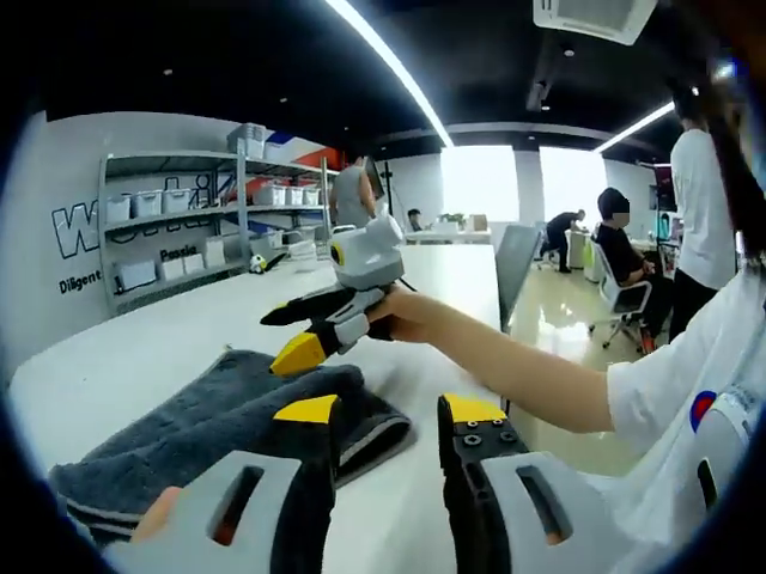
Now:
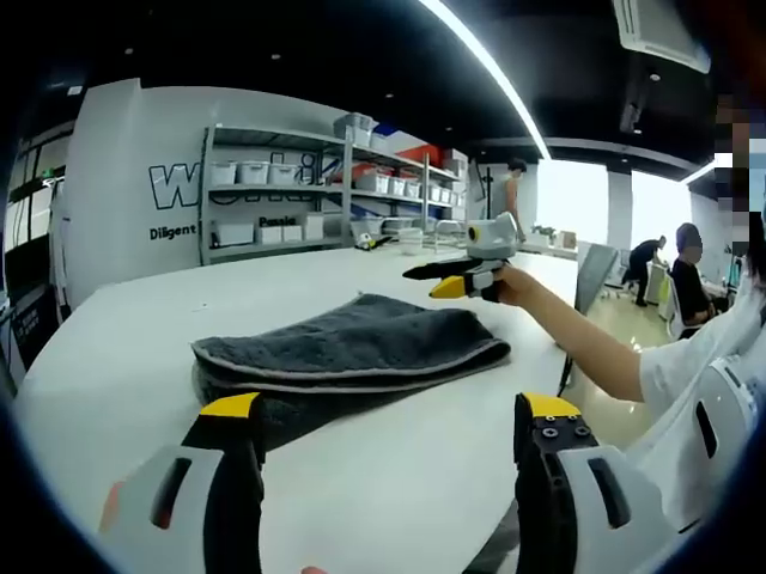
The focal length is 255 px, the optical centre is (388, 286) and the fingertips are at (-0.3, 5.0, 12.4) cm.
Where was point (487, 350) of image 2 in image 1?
[376, 439]
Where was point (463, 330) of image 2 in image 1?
[342, 409]
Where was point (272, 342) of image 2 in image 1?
[104, 468]
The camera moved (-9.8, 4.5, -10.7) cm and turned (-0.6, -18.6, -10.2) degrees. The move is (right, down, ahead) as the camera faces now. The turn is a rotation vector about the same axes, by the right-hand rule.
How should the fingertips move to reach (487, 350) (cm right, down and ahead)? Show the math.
Same point in image 1: (376, 439)
Lens distortion: noticeable, but triangulation still works here
Corrected for the turn = (376, 439) rotated by (0.6, 18.6, 10.2) degrees = (432, 441)
Shift in y = 441 - 350 = 91 px
Pixels from centre = 441 - 286 = 155 px
Depth = (focal length * move down - pixels from centre * move ahead) / shift = (255 * 4.5 - 155 * (-10.7)) / 91 = (1147.5 - (-1658.5)) / 91 = 2806 / 91 = 30.8 cm
Right of the camera: about 13.1 cm
Down from the camera: about 8.4 cm
From the fingertips = (right, down, depth) - fingertips = (13.1, 8.4, 30.8) - (-0.3, 5.0, 12.4) = (13.4, 3.4, 18.4) cm
Would the fingertips close on that exact spot? no
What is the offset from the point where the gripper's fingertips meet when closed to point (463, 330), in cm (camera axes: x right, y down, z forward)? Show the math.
Same point in image 1: (342, 409)
Lens distortion: small
Corrected for the turn = (342, 409) rotated by (0.6, 18.6, 10.2) degrees = (405, 401)
Shift in y = 401 - 330 = 71 px
Pixels from centre = 401 - 286 = 115 px
Depth = (focal length * move down - pixels from centre * move ahead) / shift = (255 * 4.5 - 115 * (-10.7)) / 71 = (1147.5 - (-1230.5)) / 71 = 2378 / 71 = 33.5 cm
Right of the camera: about 10.4 cm
Down from the camera: about 6.0 cm
From the fingertips = (right, down, depth) - fingertips = (10.4, 6.0, 33.5) - (-0.3, 5.0, 12.4) = (10.7, 1.0, 21.1) cm
Would the fingertips close on that exact spot? no
